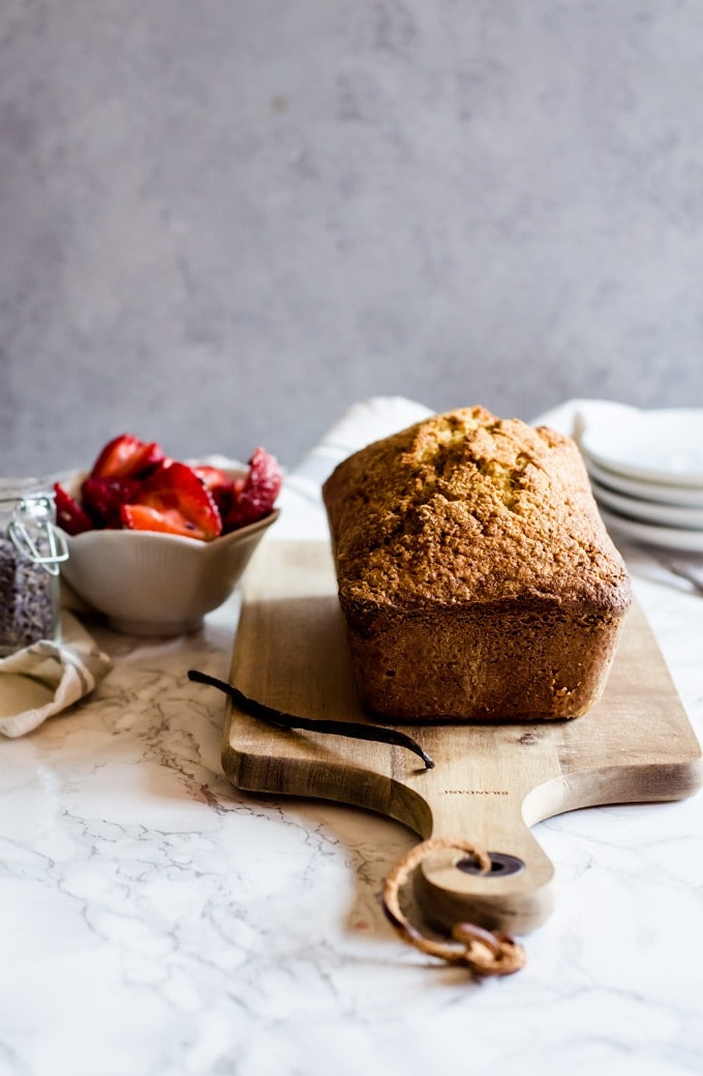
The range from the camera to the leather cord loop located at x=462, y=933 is 55.2cm.
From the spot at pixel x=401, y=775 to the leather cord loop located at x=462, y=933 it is 8.7cm.
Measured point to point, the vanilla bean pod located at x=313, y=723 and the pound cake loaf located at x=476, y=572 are 8.8cm apart.
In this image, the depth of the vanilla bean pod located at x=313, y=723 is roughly 65.0cm.
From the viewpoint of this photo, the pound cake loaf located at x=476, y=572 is 65.2cm away.
